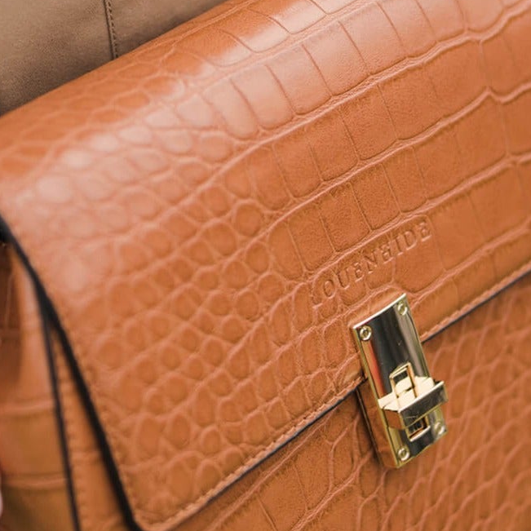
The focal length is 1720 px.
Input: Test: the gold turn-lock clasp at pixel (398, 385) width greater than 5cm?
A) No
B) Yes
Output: A)
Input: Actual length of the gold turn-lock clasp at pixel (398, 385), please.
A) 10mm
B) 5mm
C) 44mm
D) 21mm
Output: C)
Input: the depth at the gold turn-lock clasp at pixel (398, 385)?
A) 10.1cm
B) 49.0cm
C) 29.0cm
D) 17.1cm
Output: B)
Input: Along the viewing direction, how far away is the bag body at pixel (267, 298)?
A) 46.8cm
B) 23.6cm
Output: A)
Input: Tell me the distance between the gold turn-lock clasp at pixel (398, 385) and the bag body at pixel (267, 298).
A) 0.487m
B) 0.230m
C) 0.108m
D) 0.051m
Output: D)
